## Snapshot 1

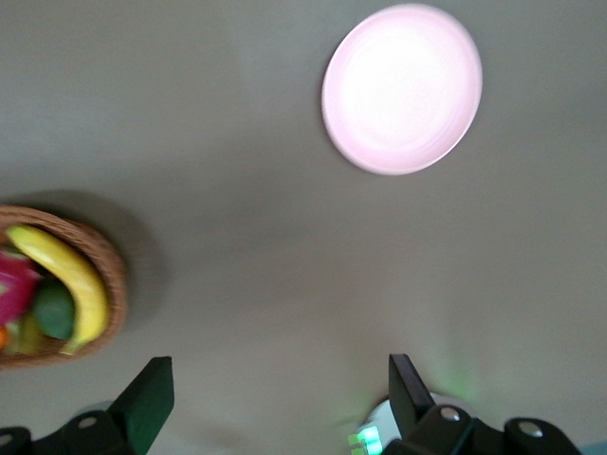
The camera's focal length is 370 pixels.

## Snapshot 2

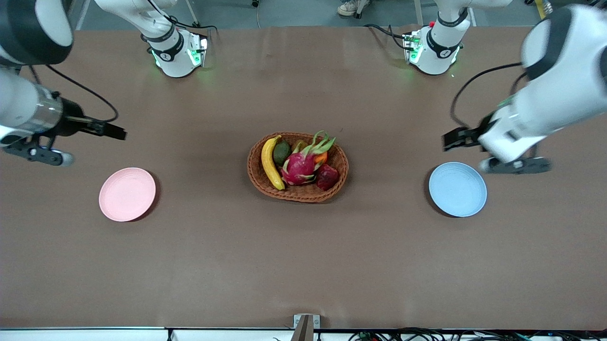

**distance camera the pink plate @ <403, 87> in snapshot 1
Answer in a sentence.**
Along the camera's viewing axis, the pink plate @ <403, 87> in snapshot 1 is 469 millimetres out.

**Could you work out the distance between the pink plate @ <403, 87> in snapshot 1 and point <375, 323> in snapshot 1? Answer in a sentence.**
In the real scene, the pink plate @ <403, 87> in snapshot 1 and point <375, 323> in snapshot 1 are separated by 371 millimetres, point to point.

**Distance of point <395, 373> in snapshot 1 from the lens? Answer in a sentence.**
The range from the camera to point <395, 373> in snapshot 1 is 137 millimetres.

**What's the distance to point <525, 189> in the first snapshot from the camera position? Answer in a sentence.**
Point <525, 189> in the first snapshot appears at a camera distance of 535 millimetres.

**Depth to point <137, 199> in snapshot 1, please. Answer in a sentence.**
Along the camera's viewing axis, point <137, 199> in snapshot 1 is 524 millimetres out.

